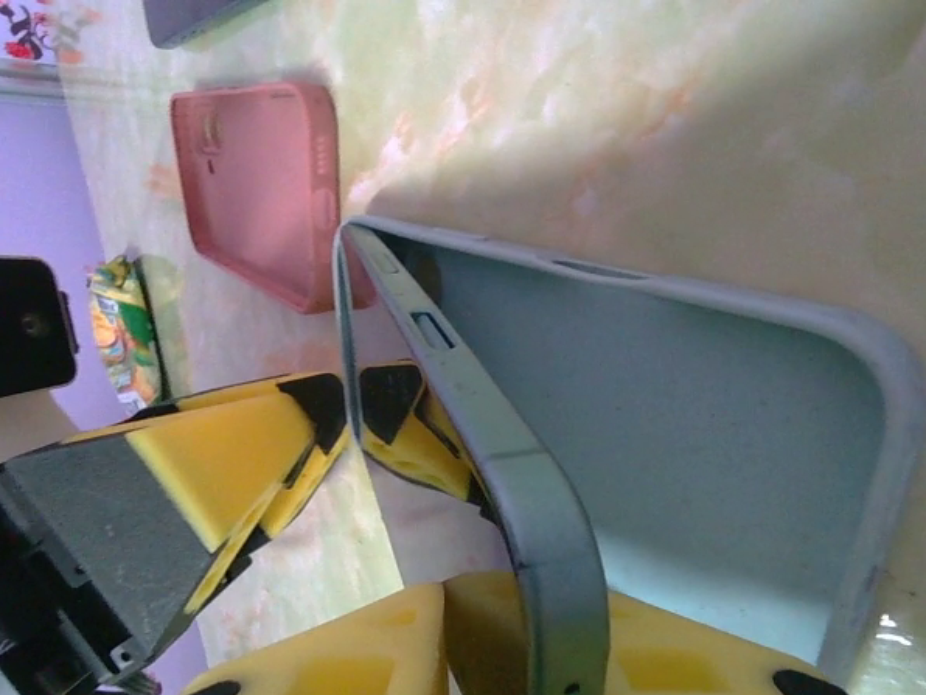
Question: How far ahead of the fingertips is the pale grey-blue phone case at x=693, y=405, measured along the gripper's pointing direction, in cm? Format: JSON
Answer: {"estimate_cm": 2.4}

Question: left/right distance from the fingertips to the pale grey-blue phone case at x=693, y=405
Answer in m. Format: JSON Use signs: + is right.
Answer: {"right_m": 0.033}

